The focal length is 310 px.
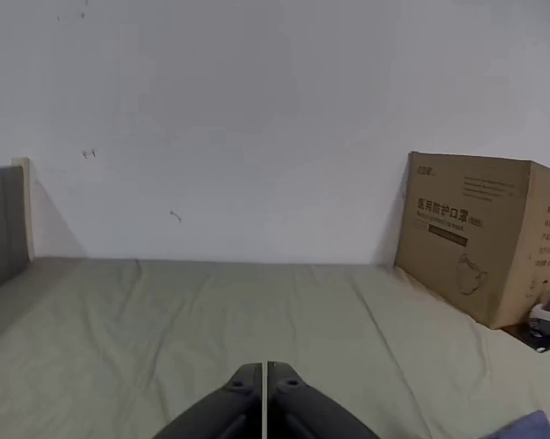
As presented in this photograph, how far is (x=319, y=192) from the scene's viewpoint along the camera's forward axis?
3.937 ft

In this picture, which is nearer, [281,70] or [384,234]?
[281,70]

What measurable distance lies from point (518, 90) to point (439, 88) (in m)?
0.637

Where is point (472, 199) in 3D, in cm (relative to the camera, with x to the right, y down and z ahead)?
(64.8, -7.4, 90.3)

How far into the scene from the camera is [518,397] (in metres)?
0.447

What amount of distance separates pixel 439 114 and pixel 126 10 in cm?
134.9

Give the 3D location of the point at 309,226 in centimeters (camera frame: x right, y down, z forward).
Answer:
(13.3, 2.5, 121.7)

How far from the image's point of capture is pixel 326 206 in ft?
3.994

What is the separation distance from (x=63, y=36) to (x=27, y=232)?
2.472 feet

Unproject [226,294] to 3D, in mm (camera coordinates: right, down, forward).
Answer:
(-137, 214, 864)

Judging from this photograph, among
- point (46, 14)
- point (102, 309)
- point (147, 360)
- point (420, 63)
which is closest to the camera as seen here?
point (147, 360)

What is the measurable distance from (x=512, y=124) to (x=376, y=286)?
1.236 m

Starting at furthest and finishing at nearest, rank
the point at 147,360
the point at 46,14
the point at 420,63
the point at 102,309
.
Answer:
the point at 420,63, the point at 46,14, the point at 102,309, the point at 147,360

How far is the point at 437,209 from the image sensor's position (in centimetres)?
107.5

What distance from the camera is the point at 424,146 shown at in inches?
49.45

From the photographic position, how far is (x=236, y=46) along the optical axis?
3.370 feet

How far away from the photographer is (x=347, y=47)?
3.645 feet

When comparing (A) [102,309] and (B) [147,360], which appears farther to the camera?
(A) [102,309]

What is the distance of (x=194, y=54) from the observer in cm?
100.1

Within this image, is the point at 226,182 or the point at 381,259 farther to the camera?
the point at 381,259

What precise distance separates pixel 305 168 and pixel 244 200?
10.25 inches

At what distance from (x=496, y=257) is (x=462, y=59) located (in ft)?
3.317

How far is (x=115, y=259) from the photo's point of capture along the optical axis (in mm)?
1050
